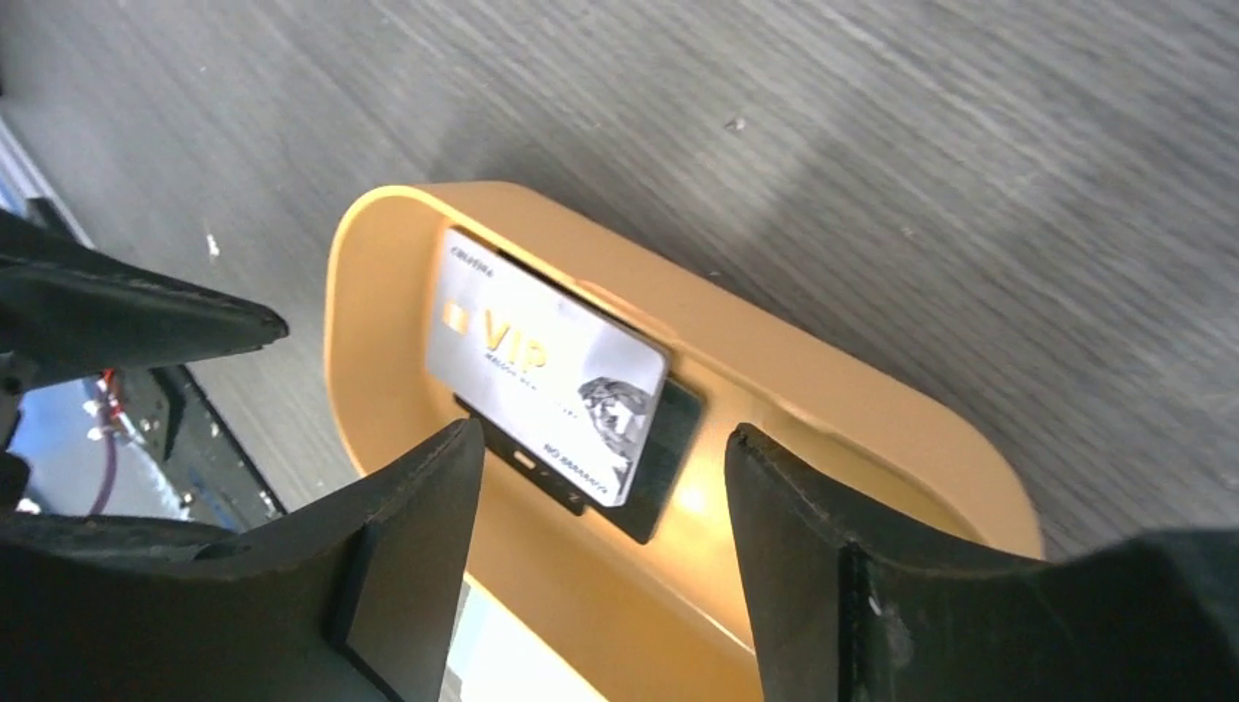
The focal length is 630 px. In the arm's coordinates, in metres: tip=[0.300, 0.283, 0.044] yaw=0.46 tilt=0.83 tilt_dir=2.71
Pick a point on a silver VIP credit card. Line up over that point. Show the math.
Silver VIP credit card: pixel (557, 373)
Spot straight below the gripper: (636, 415)
Gap right in the picture: about -0.026 m
Gap up in the picture: about 0.008 m
Picture right, in the arm's axes = (cos(yaw), sin(yaw)) = (cos(0.46), sin(0.46)) = (0.896, 0.444)
Picture up, in the arm's axes = (-sin(yaw), cos(yaw)) = (-0.444, 0.896)
Move = gap right * picture right + gap up * picture up = -0.026 * (0.896, 0.444) + 0.008 * (-0.444, 0.896) = (-0.027, -0.004) m
Target = tip + move = (0.300, 0.283) + (-0.027, -0.004) = (0.273, 0.279) m
Distance to move = sqrt((-0.027)^2 + (-0.004)^2) = 0.027 m
Already lined up (within 0.02 m)? 0.027 >= 0.02, so no
